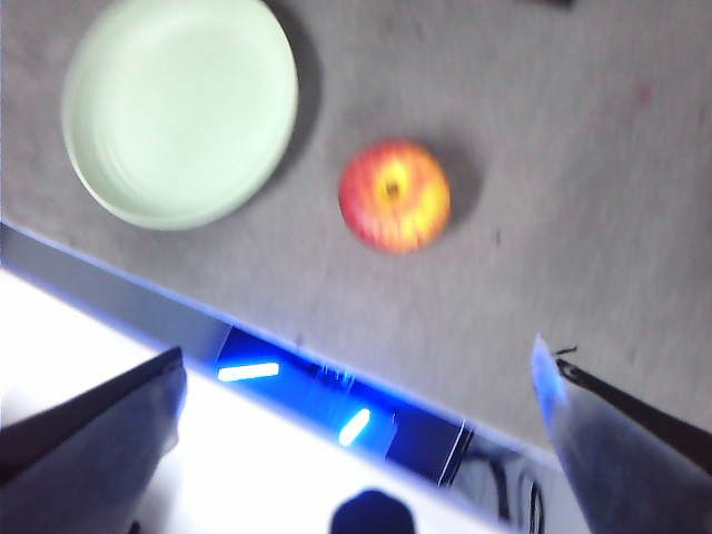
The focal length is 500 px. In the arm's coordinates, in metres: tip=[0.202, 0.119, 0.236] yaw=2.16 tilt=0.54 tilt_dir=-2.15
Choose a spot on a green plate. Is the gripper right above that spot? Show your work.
Green plate: at (179, 105)
Spot straight below the gripper: (436, 341)
Error right in the picture ≈ -0.204 m
Error up in the picture ≈ 0.187 m
Picture right, in the arm's axes = (cos(yaw), sin(yaw)) = (cos(2.16), sin(2.16)) = (-0.556, 0.831)
Picture up, in the arm's axes = (-sin(yaw), cos(yaw)) = (-0.831, -0.556)
Move = error right × picture right + error up × picture up = -0.204 × (-0.556, 0.831) + 0.187 × (-0.831, -0.556) = (-0.042, -0.273) m
New position = tip + move = (0.202, 0.119) + (-0.042, -0.273) = (0.160, -0.154) m
Distance to move = √((-0.042)² + (-0.273)²) = 0.276 m
Lined up (within 0.02 m)? 0.276 ≥ 0.02, so no
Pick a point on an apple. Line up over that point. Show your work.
Apple: at (394, 189)
Spot straight below the gripper: (436, 341)
Error right in the picture ≈ -0.019 m
Error up in the picture ≈ 0.093 m
Picture right, in the arm's axes = (cos(yaw), sin(yaw)) = (cos(2.16), sin(2.16)) = (-0.556, 0.831)
Picture up, in the arm's axes = (-sin(yaw), cos(yaw)) = (-0.831, -0.556)
Move = error right × picture right + error up × picture up = -0.019 × (-0.556, 0.831) + 0.093 × (-0.831, -0.556) = (-0.067, -0.067) m
New position = tip + move = (0.202, 0.119) + (-0.067, -0.067) = (0.135, 0.052) m
Distance to move = √((-0.067)² + (-0.067)²) = 0.095 m
Lined up already (within 0.02 m)? 0.095 ≥ 0.02, so no
